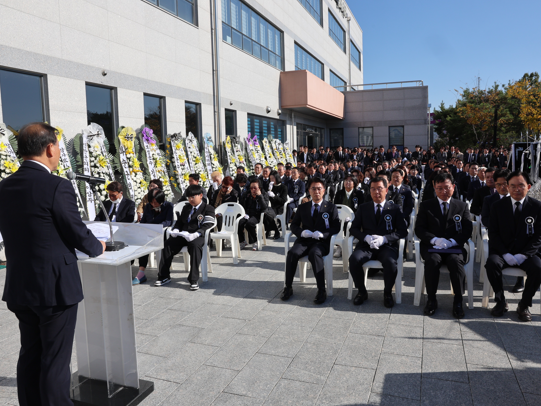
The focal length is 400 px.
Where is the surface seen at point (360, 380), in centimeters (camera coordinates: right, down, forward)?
(67, 132, 299)

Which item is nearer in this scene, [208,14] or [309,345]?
[309,345]

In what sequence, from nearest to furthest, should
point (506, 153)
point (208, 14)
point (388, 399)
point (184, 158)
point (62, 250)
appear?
point (62, 250), point (388, 399), point (184, 158), point (208, 14), point (506, 153)

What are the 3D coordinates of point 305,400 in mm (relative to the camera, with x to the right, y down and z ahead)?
(241, 1356, 2755)

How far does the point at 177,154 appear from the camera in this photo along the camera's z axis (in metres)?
10.1

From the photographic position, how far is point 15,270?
84.1 inches

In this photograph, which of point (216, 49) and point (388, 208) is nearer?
point (388, 208)

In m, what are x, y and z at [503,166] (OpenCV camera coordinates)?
(9.31, -1.47, 16.19)

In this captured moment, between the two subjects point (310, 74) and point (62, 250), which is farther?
point (310, 74)

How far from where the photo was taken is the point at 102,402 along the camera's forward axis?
2624mm

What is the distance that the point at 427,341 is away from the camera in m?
3.63

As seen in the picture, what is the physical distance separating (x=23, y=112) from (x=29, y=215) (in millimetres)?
5939

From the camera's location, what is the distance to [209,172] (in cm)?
1150

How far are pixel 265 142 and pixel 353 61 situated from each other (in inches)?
821

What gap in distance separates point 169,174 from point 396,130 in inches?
721

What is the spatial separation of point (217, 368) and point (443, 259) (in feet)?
9.02

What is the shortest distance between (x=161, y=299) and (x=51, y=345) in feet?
8.82

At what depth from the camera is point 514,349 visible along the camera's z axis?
3.44 m

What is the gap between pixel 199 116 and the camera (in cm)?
1204

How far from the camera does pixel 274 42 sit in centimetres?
1732

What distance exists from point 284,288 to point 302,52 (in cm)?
1790

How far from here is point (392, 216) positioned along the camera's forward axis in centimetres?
496

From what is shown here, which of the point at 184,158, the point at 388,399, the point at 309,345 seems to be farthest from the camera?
the point at 184,158
